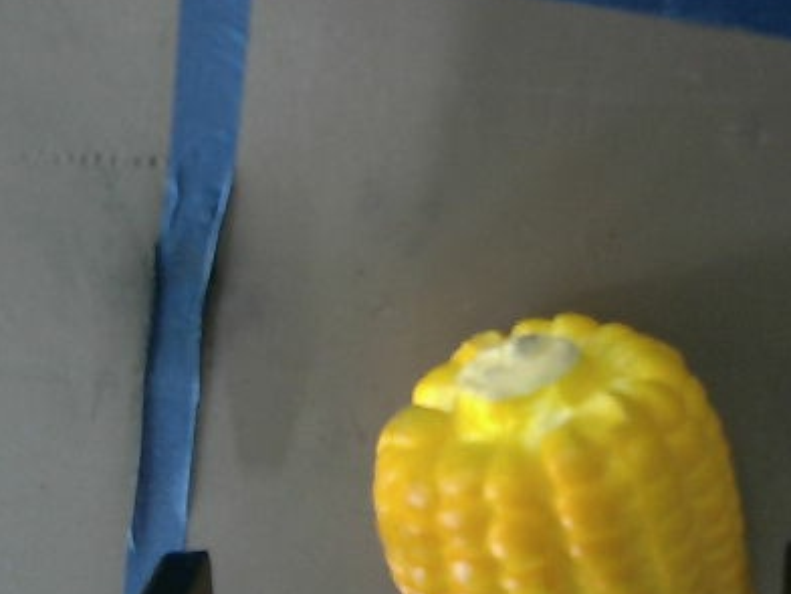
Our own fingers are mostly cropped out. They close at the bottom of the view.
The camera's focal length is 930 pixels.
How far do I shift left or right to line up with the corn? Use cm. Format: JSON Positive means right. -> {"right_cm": 0.5}
